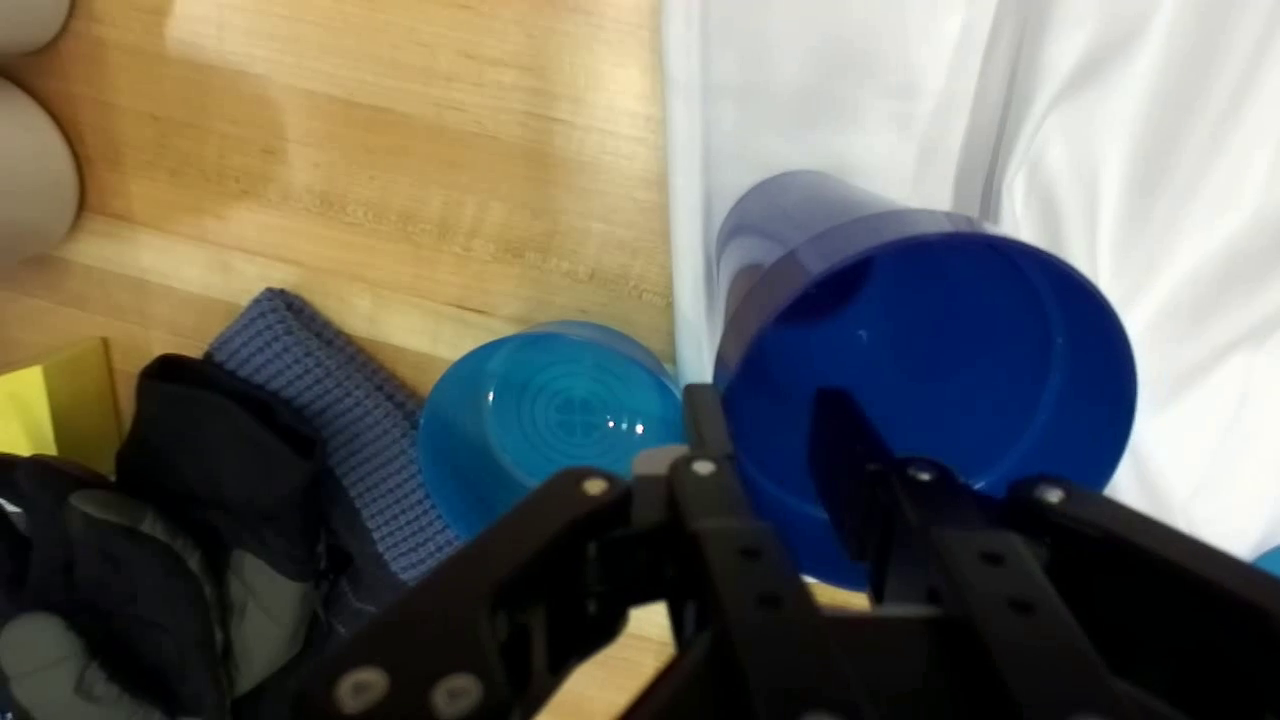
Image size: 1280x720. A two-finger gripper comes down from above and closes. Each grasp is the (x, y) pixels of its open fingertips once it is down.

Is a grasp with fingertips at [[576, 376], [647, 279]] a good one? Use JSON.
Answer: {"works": true}

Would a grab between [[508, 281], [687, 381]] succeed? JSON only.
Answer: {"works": false, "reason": "blocked"}

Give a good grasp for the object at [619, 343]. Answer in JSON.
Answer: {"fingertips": [[599, 361], [641, 313]]}

